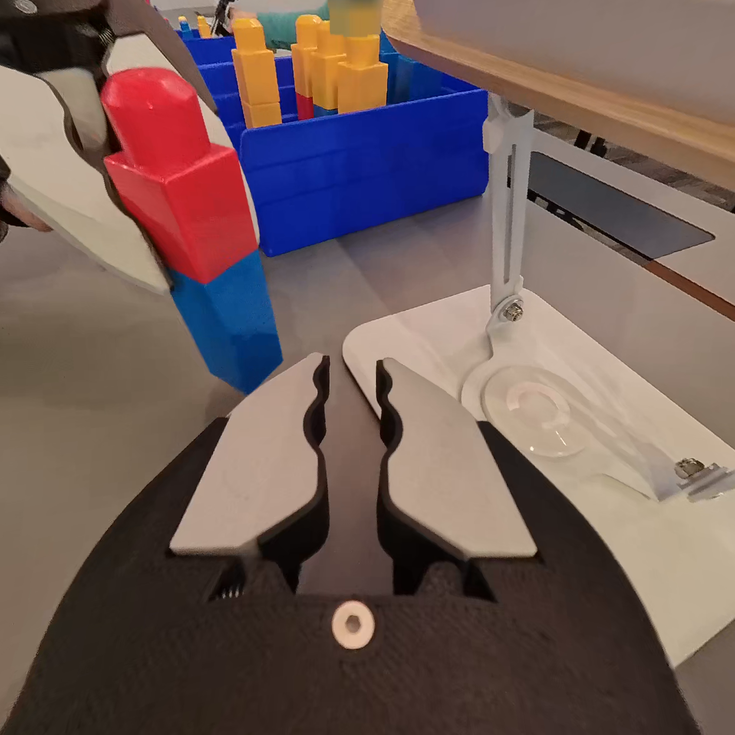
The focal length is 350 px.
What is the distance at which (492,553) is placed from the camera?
64 mm

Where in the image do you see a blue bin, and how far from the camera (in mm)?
(365,180), 313 mm

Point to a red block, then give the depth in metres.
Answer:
(179,189), 0.111 metres

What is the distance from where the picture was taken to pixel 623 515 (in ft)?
0.574

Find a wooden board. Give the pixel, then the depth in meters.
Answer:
[613, 99], 0.090 meters

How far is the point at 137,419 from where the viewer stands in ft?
0.664

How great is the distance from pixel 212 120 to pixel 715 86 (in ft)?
0.530

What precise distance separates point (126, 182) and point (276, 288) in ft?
0.571

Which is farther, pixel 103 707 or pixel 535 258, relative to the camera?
pixel 535 258

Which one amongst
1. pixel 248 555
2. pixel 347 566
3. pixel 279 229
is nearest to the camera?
pixel 248 555

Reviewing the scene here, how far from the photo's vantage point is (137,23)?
0.146m

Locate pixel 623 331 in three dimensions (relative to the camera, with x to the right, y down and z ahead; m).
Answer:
(0.189, -0.027, 0.269)

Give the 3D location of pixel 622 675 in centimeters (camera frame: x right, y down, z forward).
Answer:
(3.5, 4.3, 4.9)

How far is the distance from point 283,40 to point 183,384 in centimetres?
90.2

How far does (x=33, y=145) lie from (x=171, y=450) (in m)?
0.142

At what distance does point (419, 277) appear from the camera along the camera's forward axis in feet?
1.001

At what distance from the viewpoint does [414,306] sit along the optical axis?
0.280 m

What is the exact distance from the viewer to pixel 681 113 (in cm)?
7.9

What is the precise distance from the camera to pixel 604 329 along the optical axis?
269 mm

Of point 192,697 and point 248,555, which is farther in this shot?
point 248,555
